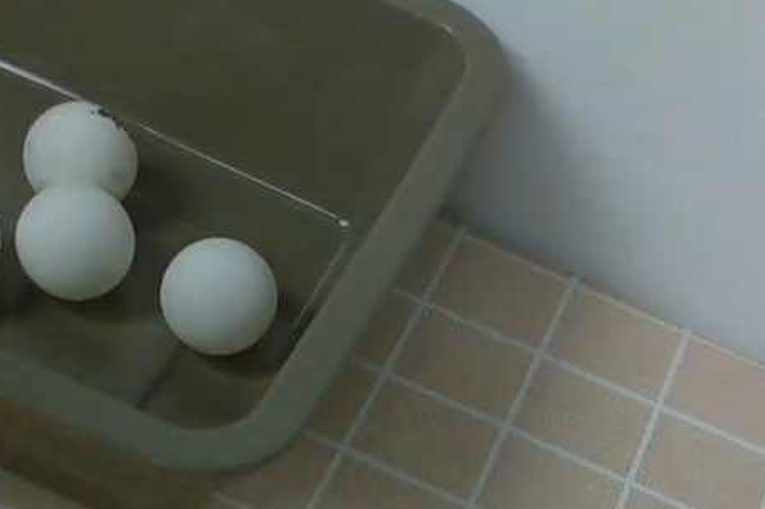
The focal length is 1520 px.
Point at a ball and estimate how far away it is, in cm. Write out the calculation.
Position in the image: (221, 283)
Endpoints: (178, 256), (260, 338)
Size in pixels = √((260 − 178)² + (338 − 256)²) = 116 px
Real size ≈ 3.9 cm
Depth = focal length × real size ÷ size in pixels = 1520 × 3.9 ÷ 116 = 51.1 cm
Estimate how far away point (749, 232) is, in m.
0.558
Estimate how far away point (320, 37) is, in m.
0.550
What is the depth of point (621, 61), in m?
0.531
